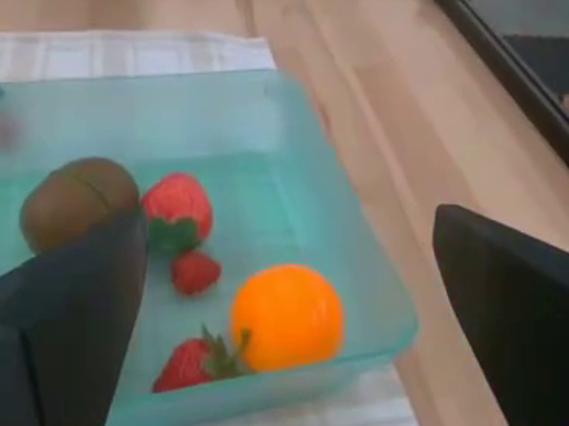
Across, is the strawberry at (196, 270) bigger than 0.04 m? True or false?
False.
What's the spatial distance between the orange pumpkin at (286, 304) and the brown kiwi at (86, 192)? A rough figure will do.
About 0.12 m.
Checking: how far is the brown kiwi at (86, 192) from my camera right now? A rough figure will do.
About 0.26 m.
